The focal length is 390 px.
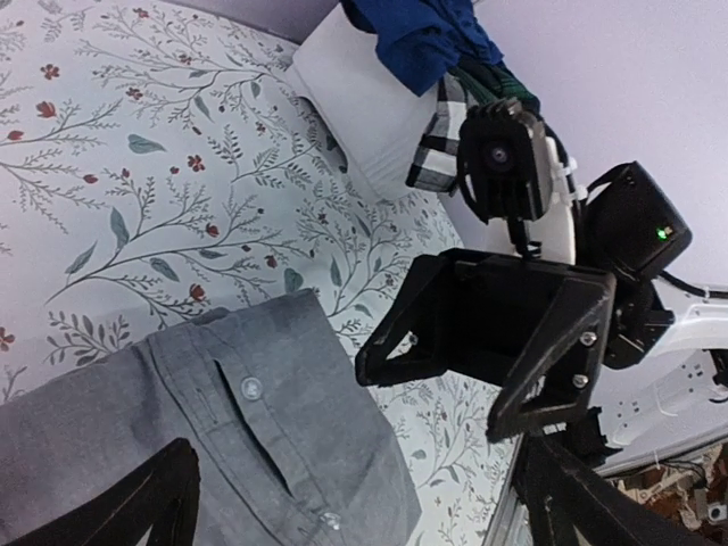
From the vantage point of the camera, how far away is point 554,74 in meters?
0.60

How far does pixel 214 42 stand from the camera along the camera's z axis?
1.188ft

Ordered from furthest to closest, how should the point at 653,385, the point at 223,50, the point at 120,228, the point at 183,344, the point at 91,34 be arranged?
1. the point at 653,385
2. the point at 223,50
3. the point at 91,34
4. the point at 120,228
5. the point at 183,344

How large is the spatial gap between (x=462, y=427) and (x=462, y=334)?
0.885ft

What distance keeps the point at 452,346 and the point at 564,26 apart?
0.69 meters

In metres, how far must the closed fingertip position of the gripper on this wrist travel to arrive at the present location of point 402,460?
0.23

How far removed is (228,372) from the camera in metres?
0.20

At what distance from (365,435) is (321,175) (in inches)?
10.74

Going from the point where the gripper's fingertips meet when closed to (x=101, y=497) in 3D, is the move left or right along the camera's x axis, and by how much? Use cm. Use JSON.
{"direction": "left", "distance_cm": 5.4}

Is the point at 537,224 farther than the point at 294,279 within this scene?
No

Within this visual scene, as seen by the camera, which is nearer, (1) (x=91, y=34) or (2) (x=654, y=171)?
(1) (x=91, y=34)

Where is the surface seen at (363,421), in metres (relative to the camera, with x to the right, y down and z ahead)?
(0.002, 0.115, 0.275)

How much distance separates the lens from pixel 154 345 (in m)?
0.17

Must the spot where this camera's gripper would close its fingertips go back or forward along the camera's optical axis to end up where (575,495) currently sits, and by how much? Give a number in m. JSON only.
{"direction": "back", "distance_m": 0.028}

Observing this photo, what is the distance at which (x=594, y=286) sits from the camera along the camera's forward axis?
5.85 inches

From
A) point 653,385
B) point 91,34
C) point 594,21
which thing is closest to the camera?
point 91,34

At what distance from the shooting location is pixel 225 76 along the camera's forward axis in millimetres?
355

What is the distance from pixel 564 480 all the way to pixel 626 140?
2.311 ft

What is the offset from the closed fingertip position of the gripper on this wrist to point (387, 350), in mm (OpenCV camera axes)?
(11, -16, 73)

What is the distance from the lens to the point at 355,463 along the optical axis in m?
0.24

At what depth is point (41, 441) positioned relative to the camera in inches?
4.37

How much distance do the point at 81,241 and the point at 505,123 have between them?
232 mm

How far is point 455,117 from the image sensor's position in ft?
1.13

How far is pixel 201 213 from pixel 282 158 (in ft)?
0.43

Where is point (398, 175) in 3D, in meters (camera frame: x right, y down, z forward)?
(0.042, -0.103, 0.422)

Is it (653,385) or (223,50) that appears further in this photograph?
(653,385)

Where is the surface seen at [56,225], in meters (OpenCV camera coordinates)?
(-0.175, -0.024, 0.175)
